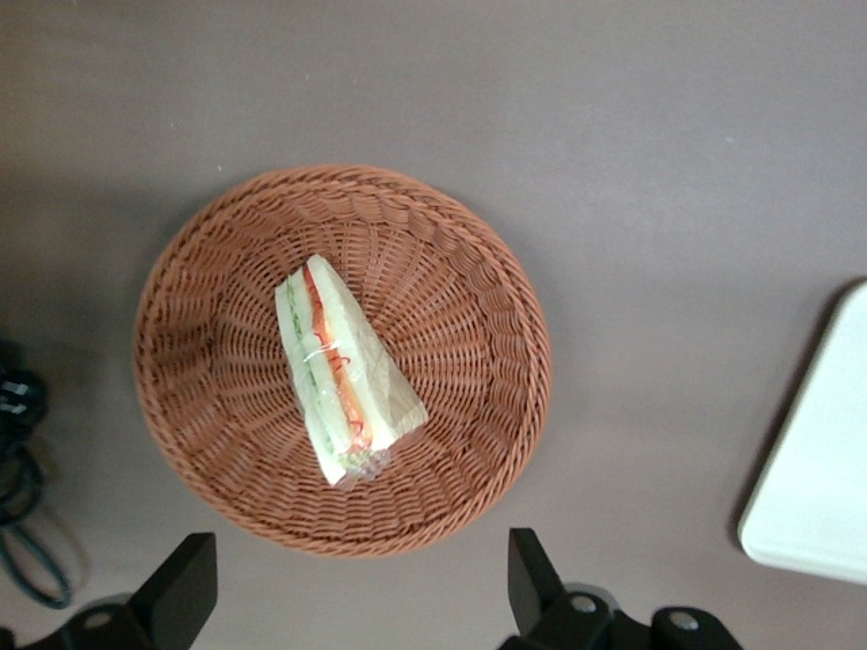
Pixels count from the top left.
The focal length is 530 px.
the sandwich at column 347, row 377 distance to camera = 319 mm
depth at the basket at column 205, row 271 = 368 mm
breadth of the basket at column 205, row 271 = 287 mm
